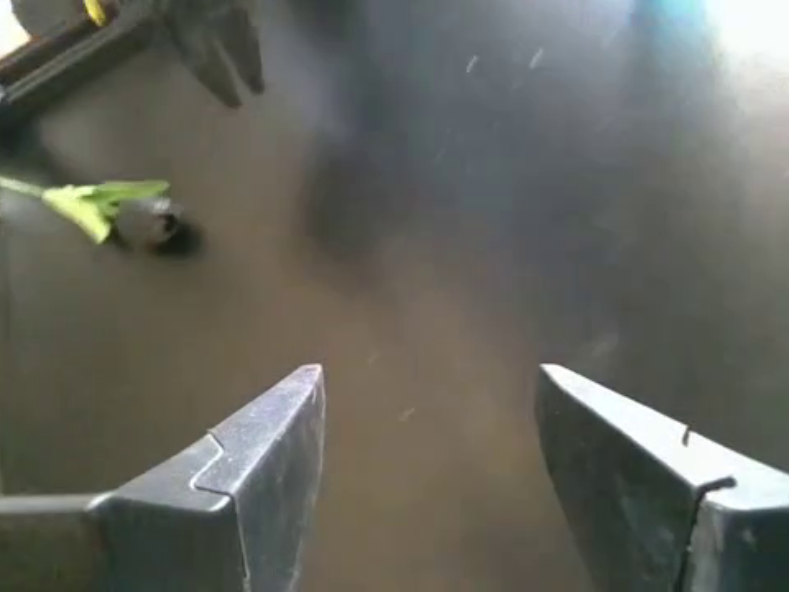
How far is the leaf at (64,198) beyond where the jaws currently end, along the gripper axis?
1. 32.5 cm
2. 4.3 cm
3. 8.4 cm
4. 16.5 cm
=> 1. 32.5 cm
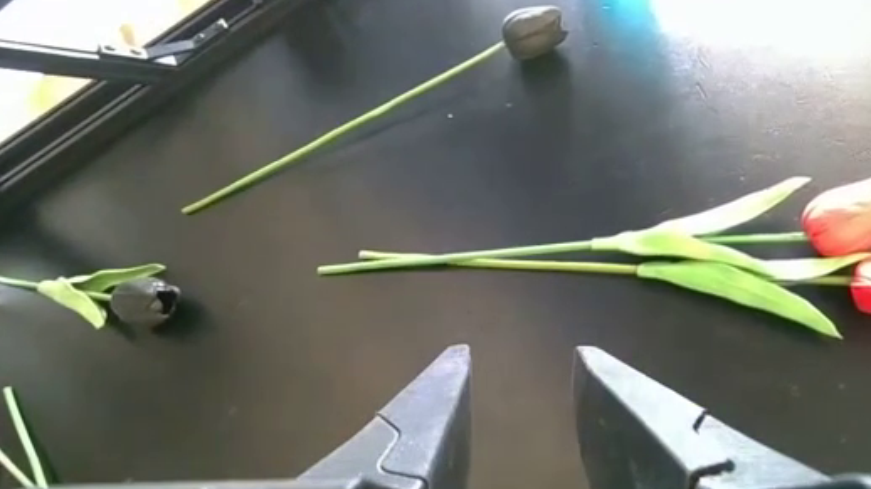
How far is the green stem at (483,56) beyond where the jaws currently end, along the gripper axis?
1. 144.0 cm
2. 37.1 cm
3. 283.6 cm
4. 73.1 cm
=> 2. 37.1 cm
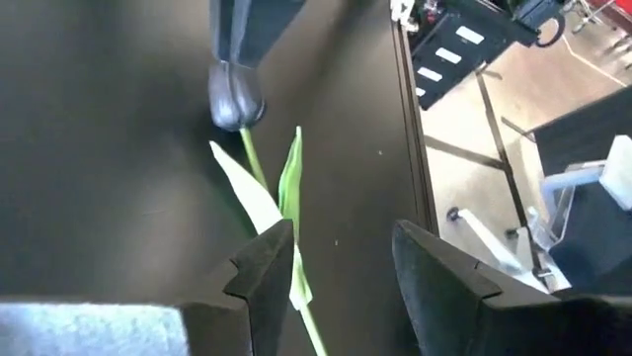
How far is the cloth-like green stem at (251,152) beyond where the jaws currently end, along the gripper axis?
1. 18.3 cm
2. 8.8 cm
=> 2. 8.8 cm
